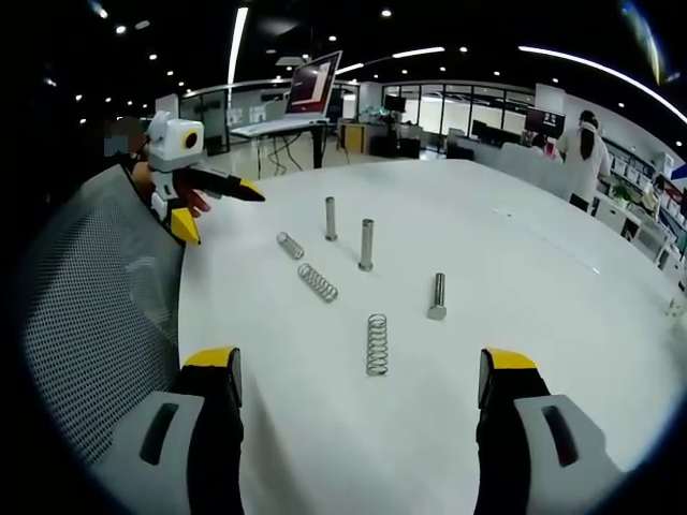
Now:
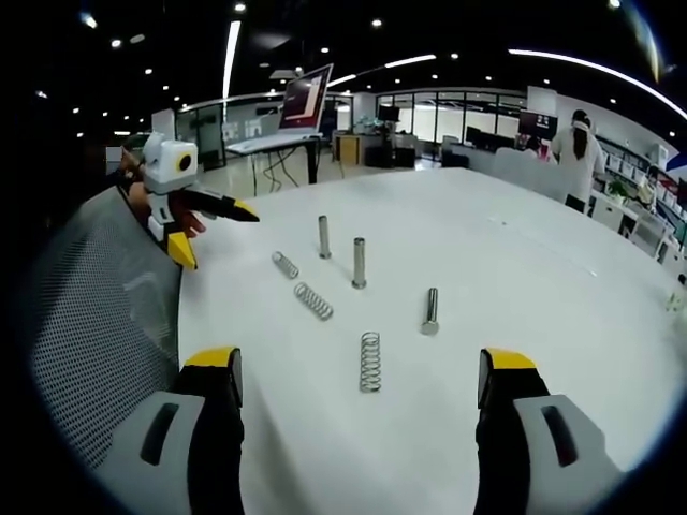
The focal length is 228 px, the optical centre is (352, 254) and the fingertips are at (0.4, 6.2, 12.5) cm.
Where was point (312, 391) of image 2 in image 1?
[316, 374]
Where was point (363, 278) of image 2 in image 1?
[370, 261]
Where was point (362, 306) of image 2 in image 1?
[368, 288]
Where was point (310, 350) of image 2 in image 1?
[314, 332]
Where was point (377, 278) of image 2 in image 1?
[384, 262]
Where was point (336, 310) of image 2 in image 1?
[341, 292]
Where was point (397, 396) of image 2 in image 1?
[403, 381]
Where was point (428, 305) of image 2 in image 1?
[435, 290]
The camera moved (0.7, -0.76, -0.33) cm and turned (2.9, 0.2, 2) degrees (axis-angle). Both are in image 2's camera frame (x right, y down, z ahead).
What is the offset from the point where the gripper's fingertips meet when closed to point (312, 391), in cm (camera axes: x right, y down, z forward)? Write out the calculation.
Same point in image 1: (316, 374)
Lens distortion: too large to triangulate
Estimated depth ≈ 15.0 cm
Right of the camera ≈ -3.0 cm
Down from the camera ≈ 10.4 cm
Offset = (right, down, depth) - fingertips = (-3.0, 10.4, 15.0) - (0.4, 6.2, 12.5) = (-3.4, 4.2, 2.5) cm
Between the fingers? no
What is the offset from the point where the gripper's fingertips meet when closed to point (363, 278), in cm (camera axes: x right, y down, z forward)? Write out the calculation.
Same point in image 1: (370, 261)
Lens distortion: small
Corrected for the turn = (370, 261) rotated by (-2.9, -0.2, -2) degrees = (370, 272)
Parallax in x = 370 - 363 = 7 px, too small to triangulate
Estimated depth ≈ 25.8 cm
Right of the camera = (x - centre x) × depth / focal length = (363 - 352) × 25.8 / 228 = 1.2 cm
Down from the camera = (y - centre y) × depth / focal length = (278 - 254) × 25.8 / 228 = 2.7 cm
Offset = (right, down, depth) - fingertips = (1.2, 2.7, 25.8) - (0.4, 6.2, 12.5) = (0.8, -3.5, 13.3) cm
Between the fingers? no
